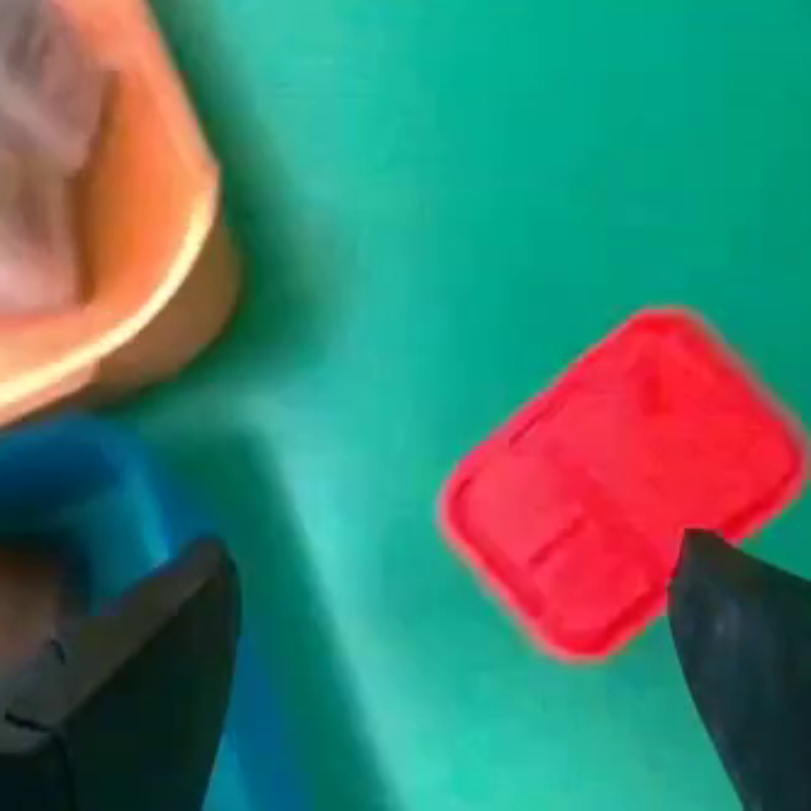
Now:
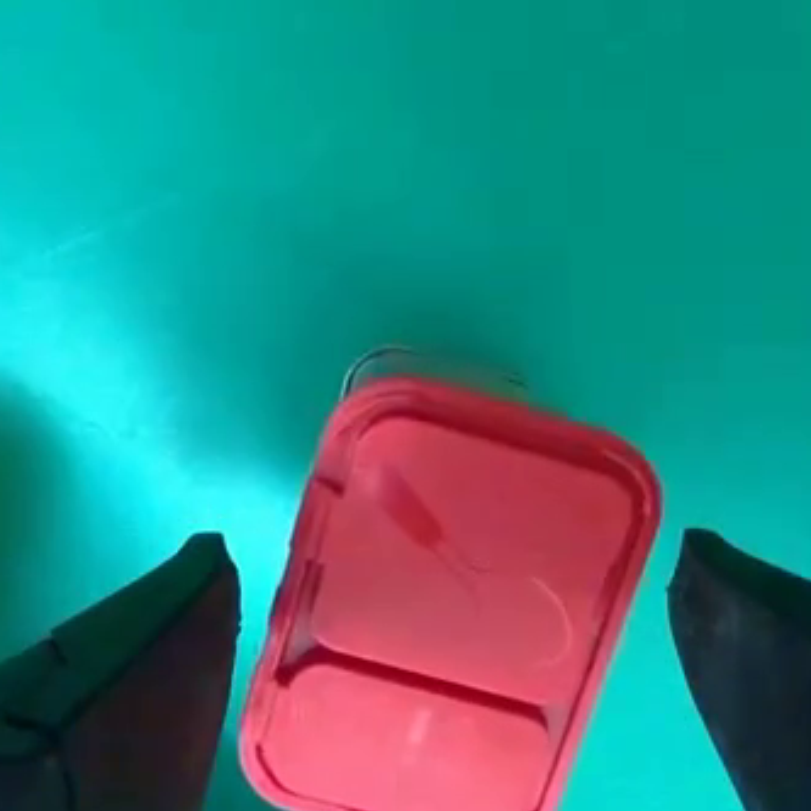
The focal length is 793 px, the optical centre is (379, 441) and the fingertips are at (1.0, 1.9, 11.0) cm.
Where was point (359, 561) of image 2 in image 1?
[593, 407]
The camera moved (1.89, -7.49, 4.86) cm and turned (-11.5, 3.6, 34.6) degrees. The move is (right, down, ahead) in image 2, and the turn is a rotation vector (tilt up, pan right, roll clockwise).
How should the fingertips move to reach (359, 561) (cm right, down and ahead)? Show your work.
Match in image 1: (593, 407)
Lens distortion: small
Corrected for the turn = (593, 407) rotated by (11.5, -3.6, -34.6) degrees = (445, 149)
Disparity in y = 149 − 561 = -412 px
Pixels from centre = 149 − 441 = -292 px
Depth = (focal length × move down − pixels from centre × move ahead) ÷ disparity = (793 × (-7.49) − (-292) × 4.86) ÷ (-412) = (-5939.57 − (-1419.12)) ÷ (-412) = -4520.45 ÷ (-412) = 11.0 cm
Right of the camera = (x − centre x) × depth ÷ focal length = (359 − 379) × 11.0 ÷ 793 = -0.3 cm
Down from the camera = (y − centre y) × depth ÷ focal length = (561 − 441) × 11.0 ÷ 793 = 1.7 cm
From the fingertips = (right, down, depth) − fingertips = (-0.3, 1.7, 11.0) − (1.0, 1.9, 11.0) = (-1.3, -0.2, 0.0) cm
Between the fingers? yes
